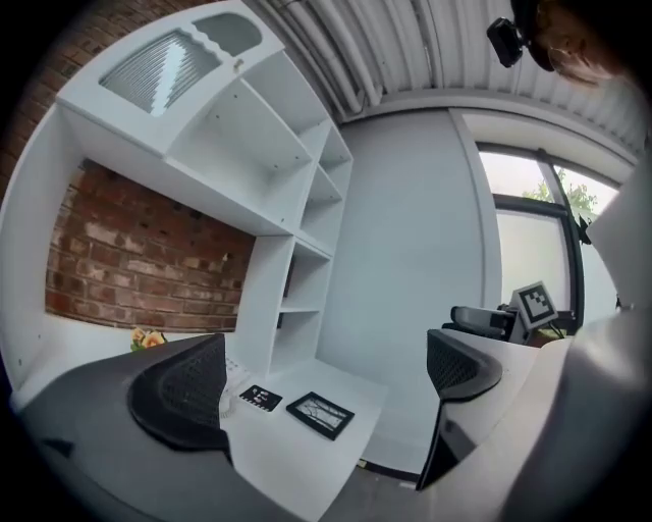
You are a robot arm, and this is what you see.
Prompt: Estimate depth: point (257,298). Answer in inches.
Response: It's 21.0 in away.

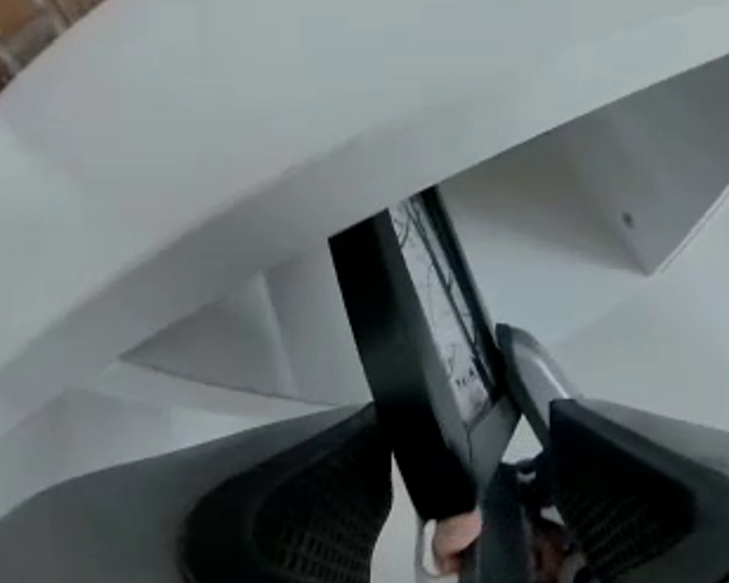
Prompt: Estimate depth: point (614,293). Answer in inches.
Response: It's 10.2 in away.

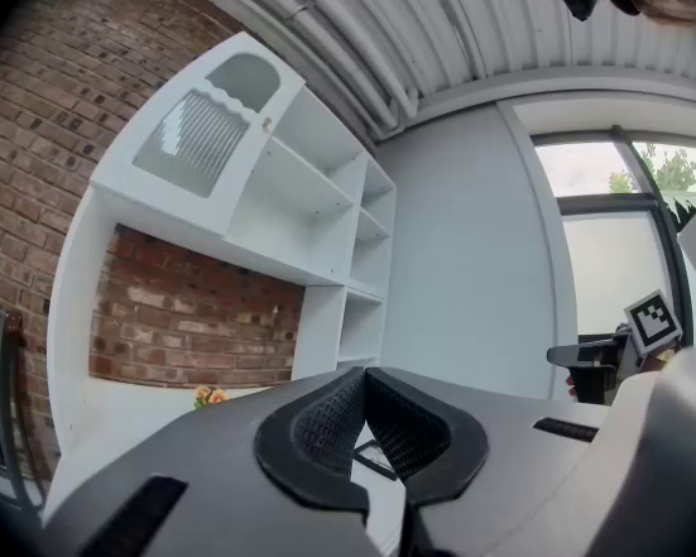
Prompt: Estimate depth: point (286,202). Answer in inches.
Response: It's 29.7 in away.

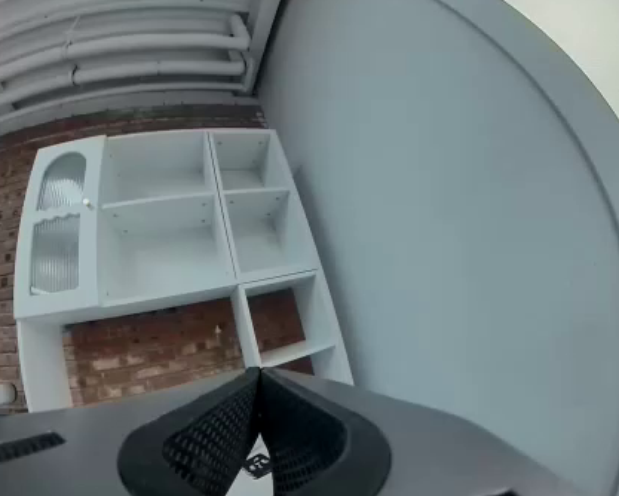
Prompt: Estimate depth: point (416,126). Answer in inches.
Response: It's 24.2 in away.

